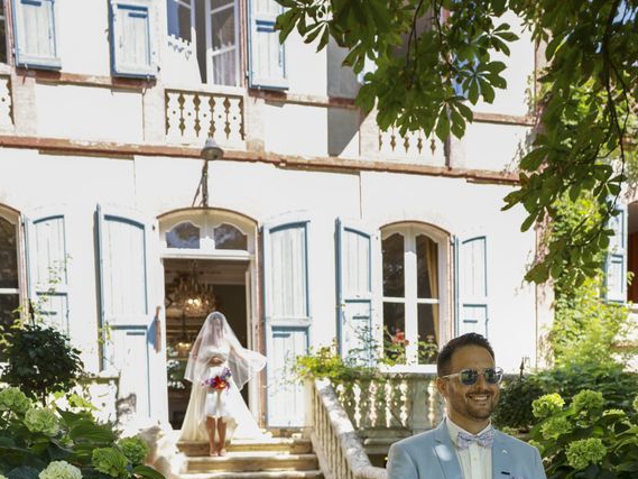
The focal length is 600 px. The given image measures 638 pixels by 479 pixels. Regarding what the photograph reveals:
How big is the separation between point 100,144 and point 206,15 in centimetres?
218

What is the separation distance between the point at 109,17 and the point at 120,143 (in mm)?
1428

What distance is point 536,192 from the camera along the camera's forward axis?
11.6 ft

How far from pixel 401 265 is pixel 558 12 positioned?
16.8 ft

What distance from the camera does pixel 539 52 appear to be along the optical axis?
323 inches

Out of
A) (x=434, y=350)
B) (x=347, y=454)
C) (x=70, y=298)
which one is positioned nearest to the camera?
(x=347, y=454)

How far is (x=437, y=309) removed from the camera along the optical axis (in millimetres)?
7957

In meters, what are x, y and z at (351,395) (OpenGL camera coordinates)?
(0.35, -1.69, -6.45)

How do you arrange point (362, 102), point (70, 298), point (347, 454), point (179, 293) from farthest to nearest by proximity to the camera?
1. point (179, 293)
2. point (70, 298)
3. point (347, 454)
4. point (362, 102)

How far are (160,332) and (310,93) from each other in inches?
134

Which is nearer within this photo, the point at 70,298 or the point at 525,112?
the point at 70,298

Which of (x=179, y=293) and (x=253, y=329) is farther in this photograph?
(x=179, y=293)

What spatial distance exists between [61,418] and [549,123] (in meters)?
2.97

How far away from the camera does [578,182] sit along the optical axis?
11.3ft

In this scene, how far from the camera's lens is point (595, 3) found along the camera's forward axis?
272 cm

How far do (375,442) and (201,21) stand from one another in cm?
552

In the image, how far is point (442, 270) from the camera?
7.91 metres

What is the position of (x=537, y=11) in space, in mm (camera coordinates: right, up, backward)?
(1700, 1769, -4646)

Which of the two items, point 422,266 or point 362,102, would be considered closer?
point 362,102

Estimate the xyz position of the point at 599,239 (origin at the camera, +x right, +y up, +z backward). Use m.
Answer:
(1.73, 0.00, -3.66)

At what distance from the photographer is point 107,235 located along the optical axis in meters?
6.69

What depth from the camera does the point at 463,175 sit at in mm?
7880

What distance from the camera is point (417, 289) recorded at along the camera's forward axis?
8.02m
